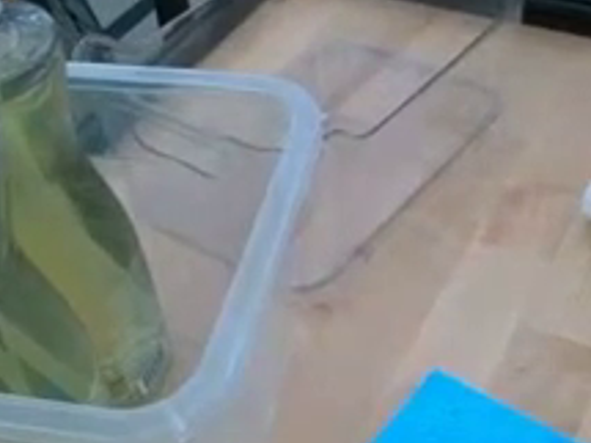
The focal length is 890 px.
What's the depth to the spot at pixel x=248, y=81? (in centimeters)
Depth: 38.7 cm.

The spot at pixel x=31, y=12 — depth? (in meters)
I'd say 0.338 m.

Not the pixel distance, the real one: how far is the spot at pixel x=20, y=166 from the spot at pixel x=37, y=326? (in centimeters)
It comes to 6.1 cm.

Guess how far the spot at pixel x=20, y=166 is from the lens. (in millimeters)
Roughly 330 mm.

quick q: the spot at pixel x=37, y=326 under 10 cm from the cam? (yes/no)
No

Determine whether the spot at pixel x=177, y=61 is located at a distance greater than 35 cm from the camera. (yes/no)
Yes

